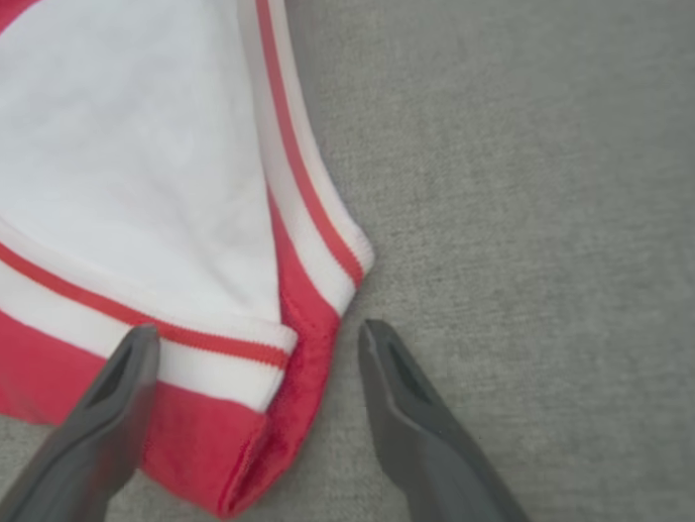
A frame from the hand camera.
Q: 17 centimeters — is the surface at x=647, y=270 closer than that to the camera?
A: Yes.
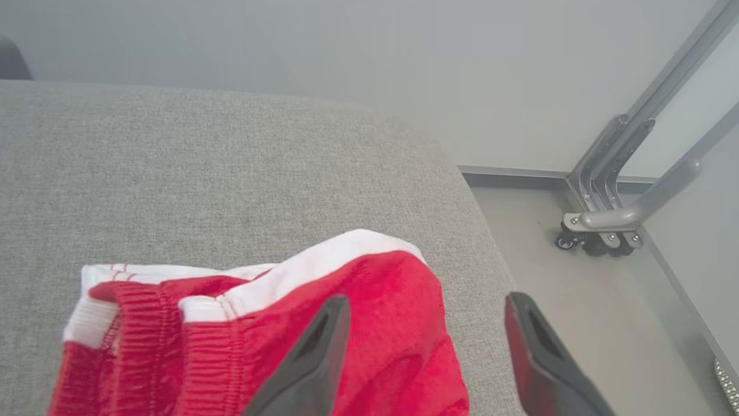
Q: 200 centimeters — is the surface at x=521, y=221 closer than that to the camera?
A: Yes.
